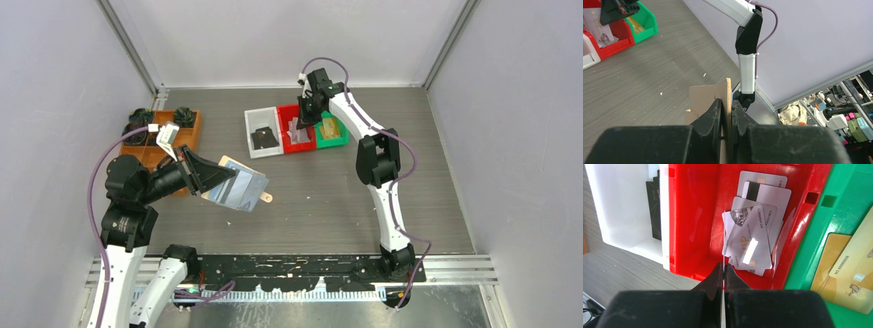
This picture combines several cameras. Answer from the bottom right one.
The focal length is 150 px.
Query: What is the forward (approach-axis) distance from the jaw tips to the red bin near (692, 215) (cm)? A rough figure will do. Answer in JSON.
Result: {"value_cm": 5}
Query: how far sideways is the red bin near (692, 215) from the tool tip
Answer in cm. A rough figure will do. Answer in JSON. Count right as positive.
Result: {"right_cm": -3}
